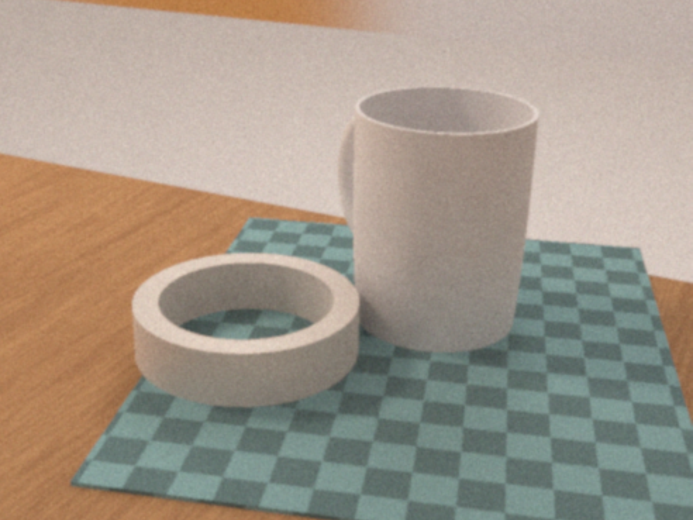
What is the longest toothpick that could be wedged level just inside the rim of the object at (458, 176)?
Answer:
Around 3.0 inches
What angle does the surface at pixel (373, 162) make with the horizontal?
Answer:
Around 90 deg
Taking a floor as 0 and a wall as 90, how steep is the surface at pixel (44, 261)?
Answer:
Around 0 deg
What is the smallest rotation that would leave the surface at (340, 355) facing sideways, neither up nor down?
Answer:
Around 0 deg
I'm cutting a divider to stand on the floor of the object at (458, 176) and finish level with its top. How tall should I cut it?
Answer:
Around 3.8 inches
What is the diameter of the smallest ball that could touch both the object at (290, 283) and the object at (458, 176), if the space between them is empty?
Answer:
Around 0.2 inches
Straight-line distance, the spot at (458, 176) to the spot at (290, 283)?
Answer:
Around 4.1 inches
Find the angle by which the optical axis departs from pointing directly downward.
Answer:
Around 66 deg
